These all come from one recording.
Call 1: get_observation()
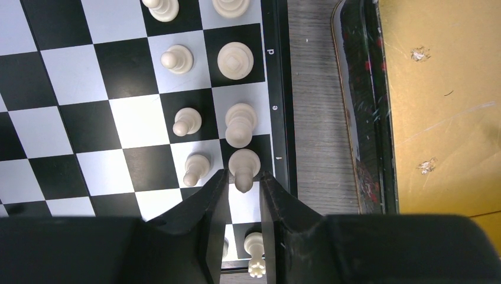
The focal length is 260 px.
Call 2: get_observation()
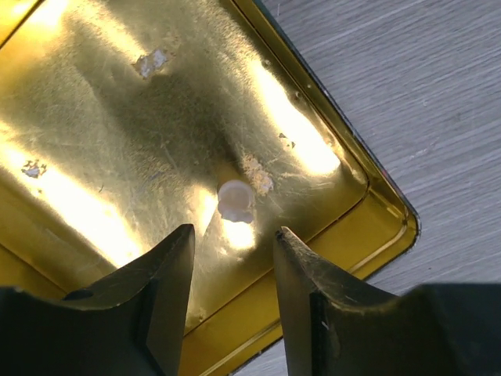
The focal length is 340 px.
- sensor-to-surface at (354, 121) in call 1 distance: 15.8 centimetres.
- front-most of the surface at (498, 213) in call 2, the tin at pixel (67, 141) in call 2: The tin at pixel (67, 141) in call 2.
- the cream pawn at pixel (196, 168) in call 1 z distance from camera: 15.4 centimetres.
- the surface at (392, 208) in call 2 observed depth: 15.7 centimetres.
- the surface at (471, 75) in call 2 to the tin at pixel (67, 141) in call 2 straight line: 19.9 centimetres.
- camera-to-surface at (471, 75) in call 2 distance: 17.0 centimetres.
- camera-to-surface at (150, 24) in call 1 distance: 14.0 centimetres.
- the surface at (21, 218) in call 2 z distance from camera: 16.9 centimetres.
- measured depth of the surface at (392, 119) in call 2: 17.4 centimetres.
